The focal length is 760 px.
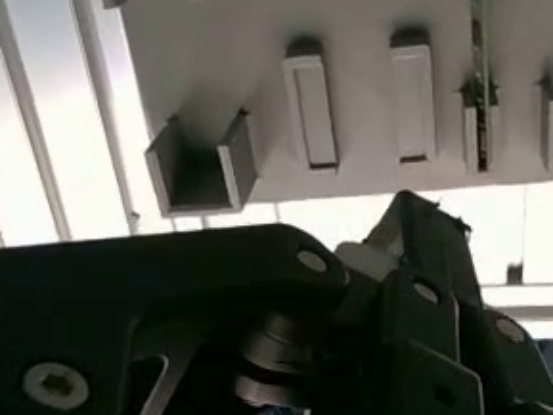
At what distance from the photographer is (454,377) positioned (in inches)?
3.85

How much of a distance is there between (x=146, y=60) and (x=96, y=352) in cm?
29.5

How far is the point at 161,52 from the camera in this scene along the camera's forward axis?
0.361 meters

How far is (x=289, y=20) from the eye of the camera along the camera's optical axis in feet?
1.128

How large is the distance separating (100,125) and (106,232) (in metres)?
0.061

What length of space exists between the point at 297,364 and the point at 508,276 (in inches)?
12.05

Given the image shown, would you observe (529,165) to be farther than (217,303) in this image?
Yes

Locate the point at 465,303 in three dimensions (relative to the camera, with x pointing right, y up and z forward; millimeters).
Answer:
(34, -17, 133)

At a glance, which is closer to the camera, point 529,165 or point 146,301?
point 146,301

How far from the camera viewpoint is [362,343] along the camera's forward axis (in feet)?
0.372

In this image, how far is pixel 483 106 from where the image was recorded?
0.326 meters

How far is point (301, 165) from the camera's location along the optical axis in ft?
1.186

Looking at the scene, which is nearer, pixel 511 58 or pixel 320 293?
pixel 320 293

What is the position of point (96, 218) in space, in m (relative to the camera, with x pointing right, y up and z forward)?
(-0.094, -0.007, 0.415)

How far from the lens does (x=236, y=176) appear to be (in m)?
0.342

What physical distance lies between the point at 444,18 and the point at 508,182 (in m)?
0.085

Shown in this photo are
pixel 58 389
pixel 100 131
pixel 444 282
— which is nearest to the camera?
pixel 58 389

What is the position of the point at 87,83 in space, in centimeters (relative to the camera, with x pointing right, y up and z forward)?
(-8.9, 5.8, 38.1)

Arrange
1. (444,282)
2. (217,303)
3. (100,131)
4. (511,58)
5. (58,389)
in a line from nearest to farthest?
(58,389) → (217,303) → (444,282) → (511,58) → (100,131)

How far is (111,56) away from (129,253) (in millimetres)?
289

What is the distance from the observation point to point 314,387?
4.47 inches

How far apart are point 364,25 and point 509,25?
0.208 ft

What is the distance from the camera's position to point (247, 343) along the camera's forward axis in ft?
0.368
